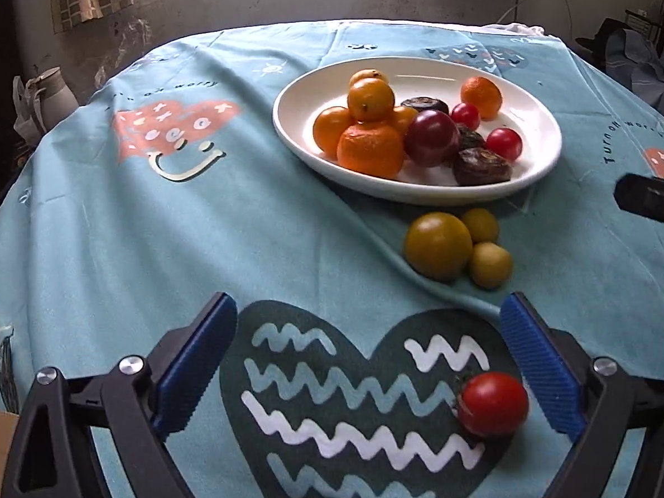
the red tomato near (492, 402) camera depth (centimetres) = 11.4
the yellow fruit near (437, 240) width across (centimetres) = 3.7
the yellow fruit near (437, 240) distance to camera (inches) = 7.0
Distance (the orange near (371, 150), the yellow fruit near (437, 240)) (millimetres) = 77
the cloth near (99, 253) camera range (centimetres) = 18.4
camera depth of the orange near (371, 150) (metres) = 0.221
